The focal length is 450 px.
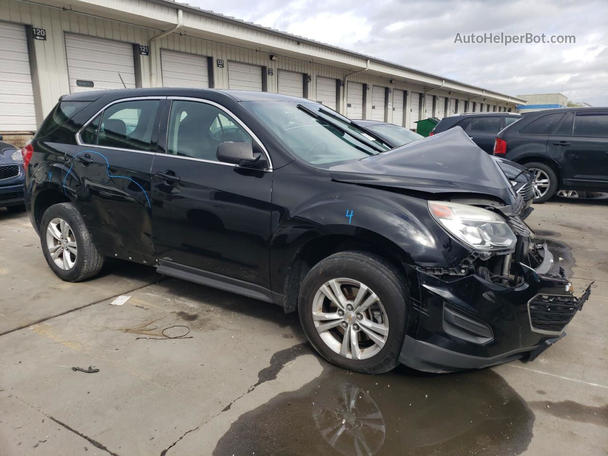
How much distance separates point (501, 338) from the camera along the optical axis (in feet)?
8.26

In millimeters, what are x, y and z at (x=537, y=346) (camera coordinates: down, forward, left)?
(700, 2658, -1379)

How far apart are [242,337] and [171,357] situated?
0.54m

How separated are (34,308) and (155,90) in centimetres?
211

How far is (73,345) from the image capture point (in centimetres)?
321

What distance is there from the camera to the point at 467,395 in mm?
2643

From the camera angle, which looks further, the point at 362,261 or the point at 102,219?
the point at 102,219

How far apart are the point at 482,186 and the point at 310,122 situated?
5.03 feet

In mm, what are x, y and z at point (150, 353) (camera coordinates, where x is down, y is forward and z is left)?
(863, 3104, 1056)

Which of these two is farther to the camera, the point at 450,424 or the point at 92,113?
the point at 92,113

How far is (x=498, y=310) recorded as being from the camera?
2479mm

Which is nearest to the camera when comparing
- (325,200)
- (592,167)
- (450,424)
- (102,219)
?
(450,424)

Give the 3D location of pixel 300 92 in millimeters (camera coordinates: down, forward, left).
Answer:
(-5527, 18344, 126)

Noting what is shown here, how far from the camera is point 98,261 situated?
4.29m

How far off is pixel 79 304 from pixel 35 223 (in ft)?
3.98

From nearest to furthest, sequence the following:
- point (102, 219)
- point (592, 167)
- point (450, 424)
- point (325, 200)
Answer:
1. point (450, 424)
2. point (325, 200)
3. point (102, 219)
4. point (592, 167)

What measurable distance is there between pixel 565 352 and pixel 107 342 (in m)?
3.23

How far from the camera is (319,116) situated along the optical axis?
3.86m

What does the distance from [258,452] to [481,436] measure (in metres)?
1.13

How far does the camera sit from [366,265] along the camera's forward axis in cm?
266

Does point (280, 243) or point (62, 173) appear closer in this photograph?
point (280, 243)

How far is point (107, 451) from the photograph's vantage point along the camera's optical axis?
2.19 metres

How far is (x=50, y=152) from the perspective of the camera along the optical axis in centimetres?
425
